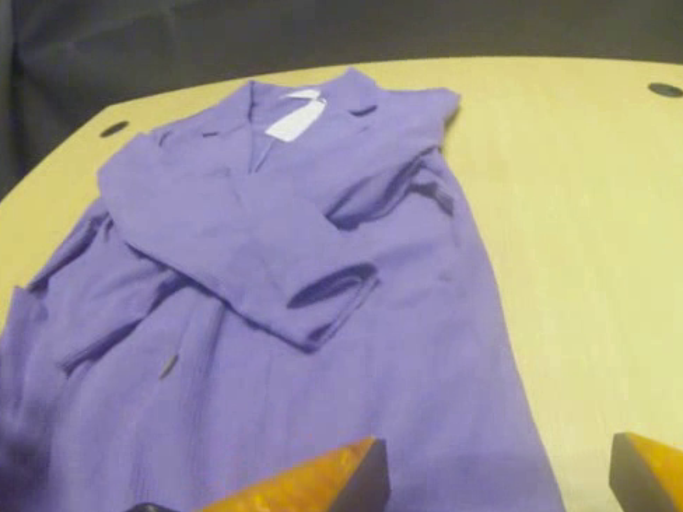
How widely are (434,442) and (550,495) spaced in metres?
0.062

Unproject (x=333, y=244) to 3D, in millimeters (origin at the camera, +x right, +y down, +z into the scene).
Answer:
(-5, -8, 282)

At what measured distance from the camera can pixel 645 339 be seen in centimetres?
20.5

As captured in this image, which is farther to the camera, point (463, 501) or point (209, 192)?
point (209, 192)

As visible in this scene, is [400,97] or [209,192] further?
[400,97]

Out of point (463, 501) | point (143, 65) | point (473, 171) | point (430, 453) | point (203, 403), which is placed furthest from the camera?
point (143, 65)

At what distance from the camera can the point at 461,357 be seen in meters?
0.229

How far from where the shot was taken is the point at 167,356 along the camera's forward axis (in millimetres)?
257

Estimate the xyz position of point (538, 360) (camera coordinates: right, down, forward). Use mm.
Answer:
(103, 66, 218)

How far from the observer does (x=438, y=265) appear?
28.4 centimetres

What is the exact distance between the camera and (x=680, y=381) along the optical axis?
0.178 metres

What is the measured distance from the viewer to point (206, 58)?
2.282 feet

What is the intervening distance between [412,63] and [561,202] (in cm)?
42.6

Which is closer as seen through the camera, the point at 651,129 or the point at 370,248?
the point at 370,248

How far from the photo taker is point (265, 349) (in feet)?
0.848

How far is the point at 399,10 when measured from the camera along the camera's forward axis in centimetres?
57.3

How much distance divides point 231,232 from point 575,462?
263mm

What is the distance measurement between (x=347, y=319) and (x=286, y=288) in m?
0.042

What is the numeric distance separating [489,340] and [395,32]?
1.872 feet

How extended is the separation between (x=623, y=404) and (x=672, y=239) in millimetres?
158

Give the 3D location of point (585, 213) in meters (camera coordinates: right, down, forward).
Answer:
(0.180, -0.037, 0.296)

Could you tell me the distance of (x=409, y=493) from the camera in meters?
0.179

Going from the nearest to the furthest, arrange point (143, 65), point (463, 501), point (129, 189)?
point (463, 501), point (129, 189), point (143, 65)
